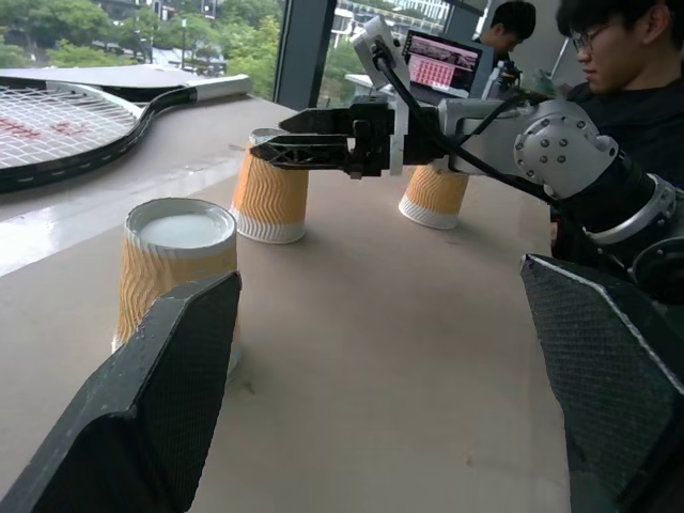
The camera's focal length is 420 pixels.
Along the camera's viewing axis, the spot at pixel (385, 252) is four hundred three millimetres out.
In this photo, of the spot at pixel (604, 19) and the spot at pixel (429, 171), the one closer to the camera is the spot at pixel (429, 171).
The distance between the lens and the spot at pixel (498, 148) is three hundred ten millimetres.
The distance of the spot at pixel (304, 304) from the spot at pixel (385, 252) is about one hundred twenty-one millimetres.
The distance between the lens and the spot at pixel (304, 304) is three hundred eleven millimetres.
Relative to the camera, the spot at pixel (280, 277) sits at a depth of three hundred thirty-two millimetres.
The depth of the spot at pixel (477, 350) is three hundred eleven millimetres.
The distance separating the spot at pixel (477, 350) and the spot at pixel (280, 277) is roughly one hundred fifty-eight millimetres.
